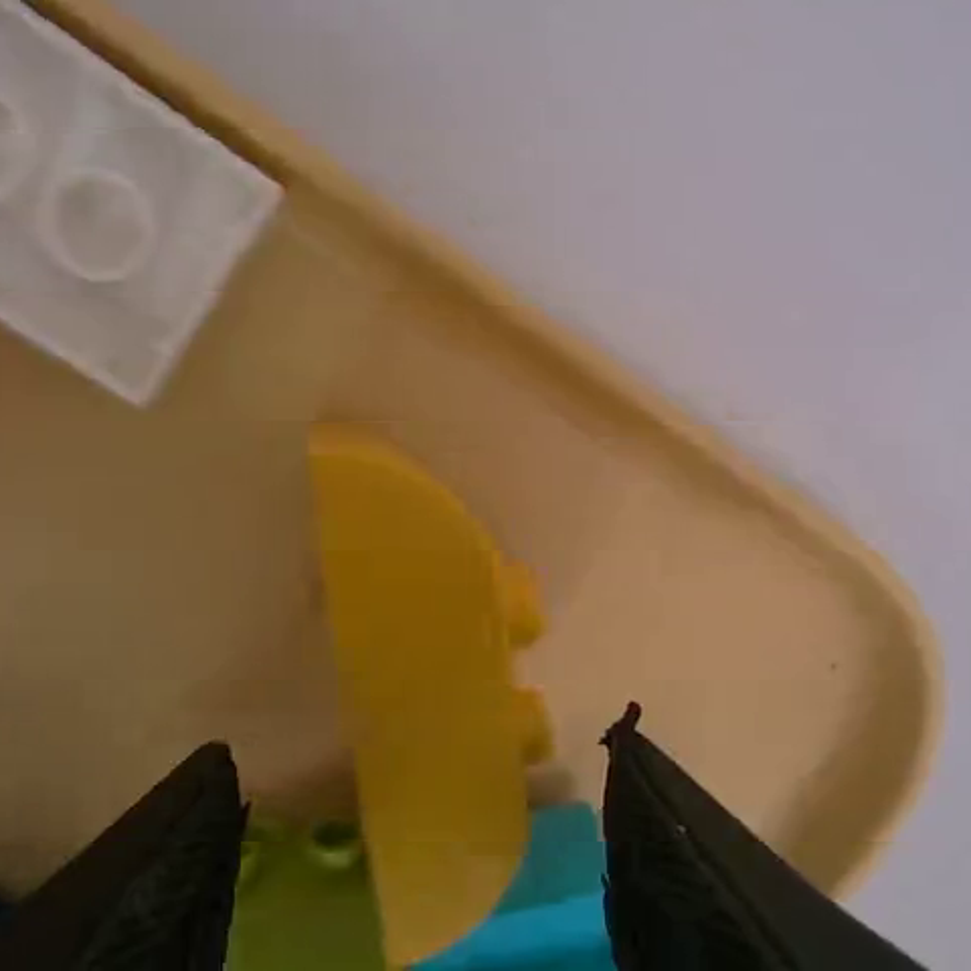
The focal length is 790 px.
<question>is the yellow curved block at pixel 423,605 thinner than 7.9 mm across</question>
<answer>No</answer>
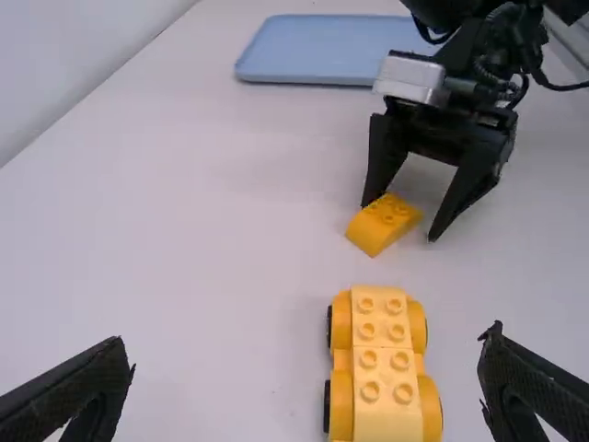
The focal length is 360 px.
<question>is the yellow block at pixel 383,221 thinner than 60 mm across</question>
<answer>Yes</answer>
